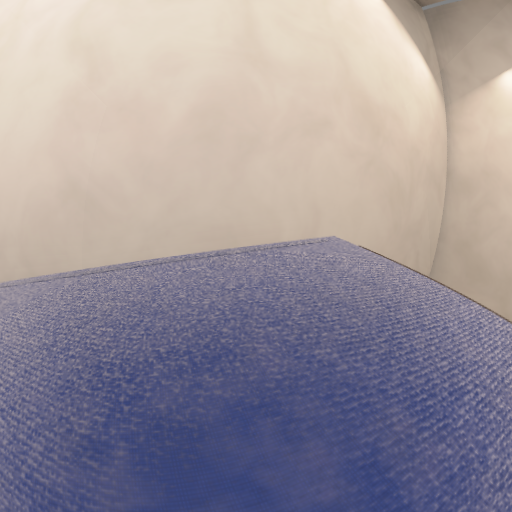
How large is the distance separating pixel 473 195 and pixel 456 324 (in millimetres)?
1882

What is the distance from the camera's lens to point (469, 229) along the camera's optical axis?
1.24 m

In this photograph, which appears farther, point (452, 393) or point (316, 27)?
point (316, 27)

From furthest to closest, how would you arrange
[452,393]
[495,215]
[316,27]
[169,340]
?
[495,215] → [316,27] → [169,340] → [452,393]

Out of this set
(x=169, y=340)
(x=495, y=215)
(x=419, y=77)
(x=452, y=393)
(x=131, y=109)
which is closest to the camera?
(x=452, y=393)

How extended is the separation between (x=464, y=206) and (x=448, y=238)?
13.26 inches

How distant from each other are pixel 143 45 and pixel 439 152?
79.39 inches

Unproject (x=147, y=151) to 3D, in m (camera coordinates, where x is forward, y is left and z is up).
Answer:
(0.630, 0.367, 0.354)

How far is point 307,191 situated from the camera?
898mm

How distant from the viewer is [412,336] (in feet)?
0.68

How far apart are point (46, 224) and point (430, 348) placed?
106.5cm

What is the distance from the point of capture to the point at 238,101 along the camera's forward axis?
2.210ft

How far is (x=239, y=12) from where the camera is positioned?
509mm

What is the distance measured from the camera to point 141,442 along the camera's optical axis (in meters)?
0.10

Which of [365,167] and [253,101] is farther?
[365,167]

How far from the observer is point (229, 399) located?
0.506 ft

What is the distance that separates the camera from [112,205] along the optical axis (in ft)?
2.11

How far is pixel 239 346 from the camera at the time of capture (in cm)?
21.7

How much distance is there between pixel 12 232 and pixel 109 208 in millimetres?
483

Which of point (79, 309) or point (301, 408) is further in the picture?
point (79, 309)

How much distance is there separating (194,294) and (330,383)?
0.23 metres

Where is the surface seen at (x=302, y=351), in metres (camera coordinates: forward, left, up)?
(0.207, -0.047, -0.097)

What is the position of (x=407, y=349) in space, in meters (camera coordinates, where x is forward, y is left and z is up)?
(0.189, -0.167, -0.103)
